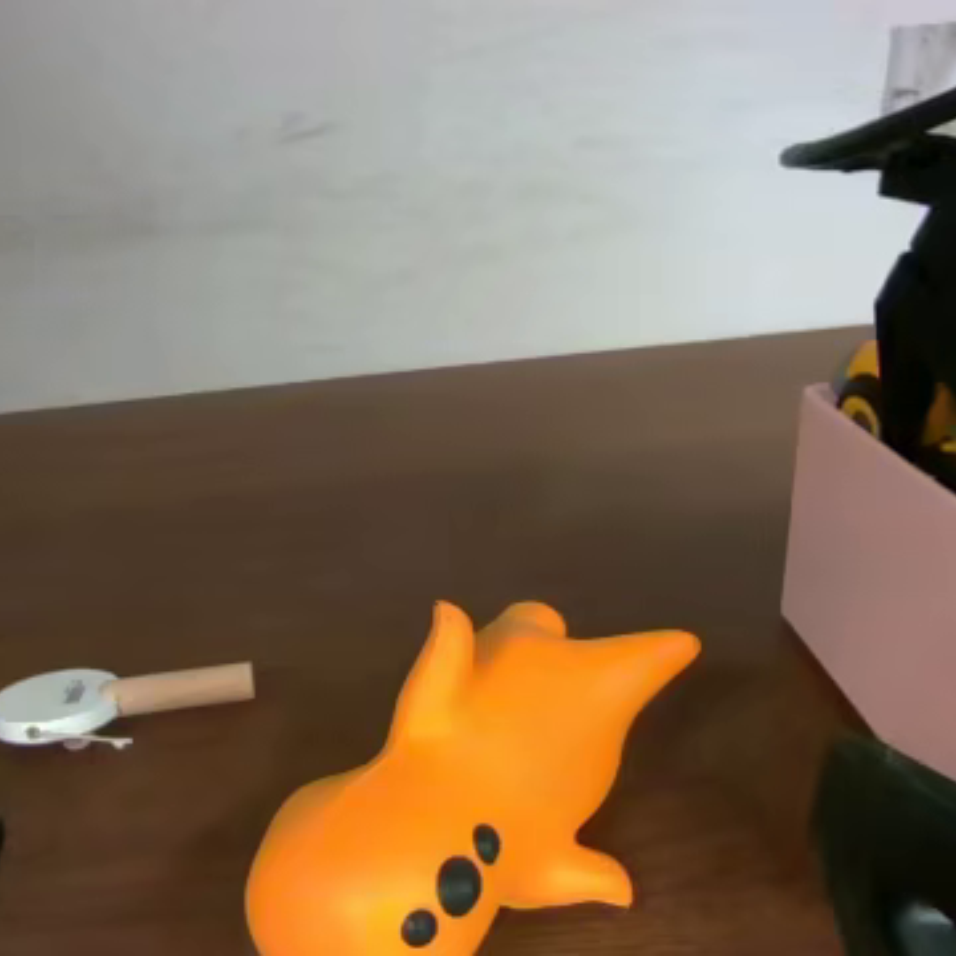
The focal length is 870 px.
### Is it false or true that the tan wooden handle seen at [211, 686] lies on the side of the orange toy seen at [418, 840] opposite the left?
false

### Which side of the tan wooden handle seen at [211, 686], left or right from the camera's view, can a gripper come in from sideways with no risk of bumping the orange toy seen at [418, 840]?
left

